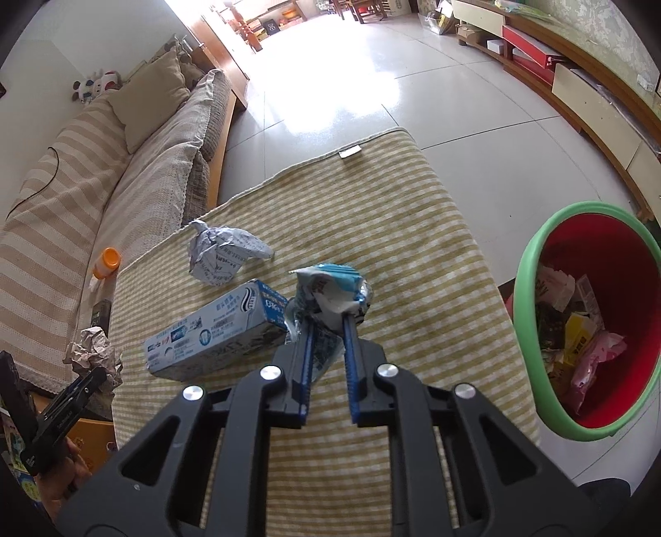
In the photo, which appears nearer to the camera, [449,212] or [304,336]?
[304,336]

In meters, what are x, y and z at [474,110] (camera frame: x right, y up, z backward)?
(0.602, 0.619, -0.795)

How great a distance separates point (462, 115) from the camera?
0.804 meters

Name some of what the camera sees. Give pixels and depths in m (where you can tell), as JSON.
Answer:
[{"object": "low cabinet", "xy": [578, 91]}, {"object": "crumpled white printed paper", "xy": [221, 254], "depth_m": 0.213}, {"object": "crumpled blue-and-white wrapper", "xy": [333, 285], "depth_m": 0.120}, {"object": "blue-and-white toothpaste box", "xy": [215, 331], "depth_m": 0.172}]

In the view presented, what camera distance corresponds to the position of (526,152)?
64.1 centimetres

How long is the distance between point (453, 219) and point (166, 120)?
137.3 centimetres

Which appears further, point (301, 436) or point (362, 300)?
point (301, 436)

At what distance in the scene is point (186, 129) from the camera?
0.776 metres

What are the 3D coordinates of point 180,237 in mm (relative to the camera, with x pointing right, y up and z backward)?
(-213, 31, -320)

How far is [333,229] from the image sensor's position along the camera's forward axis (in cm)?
22.9

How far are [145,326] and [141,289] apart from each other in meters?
0.068

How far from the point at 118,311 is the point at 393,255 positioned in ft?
1.463

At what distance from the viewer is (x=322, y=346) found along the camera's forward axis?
122mm

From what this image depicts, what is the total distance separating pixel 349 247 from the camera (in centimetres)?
21.5

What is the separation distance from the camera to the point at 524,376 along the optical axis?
125mm

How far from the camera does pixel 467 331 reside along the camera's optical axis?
15.3 cm

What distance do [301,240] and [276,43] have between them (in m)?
3.415

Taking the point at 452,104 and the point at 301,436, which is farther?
the point at 452,104
